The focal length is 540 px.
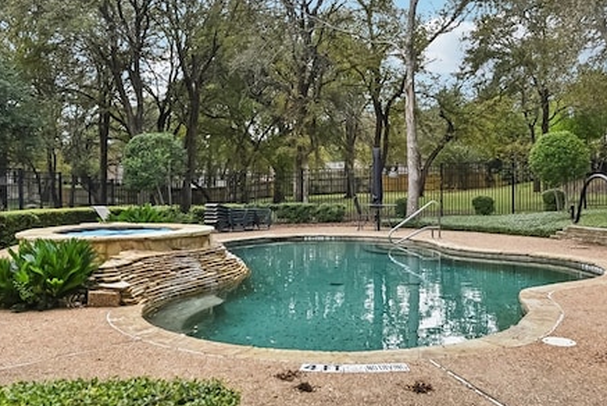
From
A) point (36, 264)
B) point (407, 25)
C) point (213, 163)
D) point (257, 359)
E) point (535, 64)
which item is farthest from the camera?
point (213, 163)

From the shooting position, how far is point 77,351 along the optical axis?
4413 millimetres

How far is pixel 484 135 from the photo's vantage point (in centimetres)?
2064

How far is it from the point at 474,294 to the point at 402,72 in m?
14.6

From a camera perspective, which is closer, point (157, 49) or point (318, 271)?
point (318, 271)

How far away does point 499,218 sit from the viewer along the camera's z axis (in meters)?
15.2

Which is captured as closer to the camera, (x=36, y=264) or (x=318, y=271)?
(x=36, y=264)

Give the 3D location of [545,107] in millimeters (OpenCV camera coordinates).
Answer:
(10413, -4114, 23254)

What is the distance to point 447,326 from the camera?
6.02 meters

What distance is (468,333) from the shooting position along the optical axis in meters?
5.72

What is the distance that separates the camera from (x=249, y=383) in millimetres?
3608

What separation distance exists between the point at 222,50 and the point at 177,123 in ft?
27.4

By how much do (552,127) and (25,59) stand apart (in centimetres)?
2288

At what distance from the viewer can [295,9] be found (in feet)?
62.3

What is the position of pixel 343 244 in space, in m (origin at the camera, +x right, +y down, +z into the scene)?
(0.98, 0.99, 13.26)

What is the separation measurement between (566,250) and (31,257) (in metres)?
9.20

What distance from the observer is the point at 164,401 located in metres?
2.94

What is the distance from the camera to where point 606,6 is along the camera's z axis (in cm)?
1173

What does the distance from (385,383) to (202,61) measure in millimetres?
18352

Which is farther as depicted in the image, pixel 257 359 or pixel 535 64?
pixel 535 64

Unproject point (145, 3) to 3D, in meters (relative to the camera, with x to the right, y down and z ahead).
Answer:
(-5.40, -6.79, 18.08)

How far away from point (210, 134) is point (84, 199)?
6.47 metres

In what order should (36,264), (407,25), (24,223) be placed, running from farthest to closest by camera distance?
1. (407,25)
2. (24,223)
3. (36,264)
